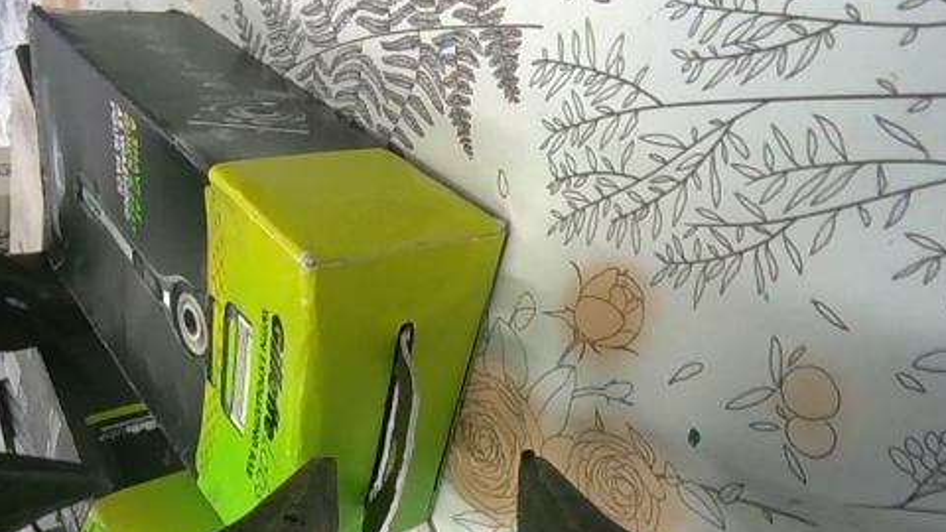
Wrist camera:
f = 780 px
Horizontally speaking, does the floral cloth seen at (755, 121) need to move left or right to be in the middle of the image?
left

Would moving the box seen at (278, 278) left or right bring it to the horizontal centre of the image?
right

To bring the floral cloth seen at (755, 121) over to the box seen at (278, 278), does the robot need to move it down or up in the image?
down

